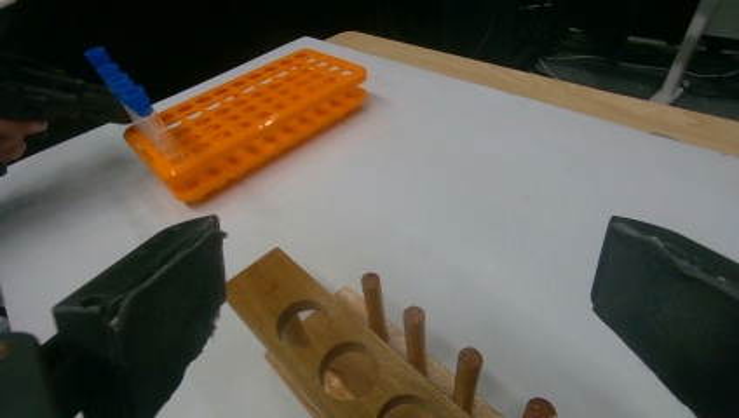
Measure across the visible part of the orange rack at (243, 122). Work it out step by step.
Physical span ≈ 23.9 cm
Opposite edges: (152, 170), (362, 69)
Apparent span = √((362 - 152)² + (170 - 69)²) = 233 px
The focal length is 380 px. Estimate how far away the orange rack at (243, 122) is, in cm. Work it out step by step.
Depth = focal length × physical span / apparent span = 380 × 23.9 / 233 = 39.0 cm
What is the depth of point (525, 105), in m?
0.417
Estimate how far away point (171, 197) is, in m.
0.376
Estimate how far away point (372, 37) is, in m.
0.672
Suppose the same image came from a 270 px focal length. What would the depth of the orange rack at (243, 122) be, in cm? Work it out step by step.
Depth = focal length × physical span / apparent span = 270 × 23.9 / 233 = 27.7 cm
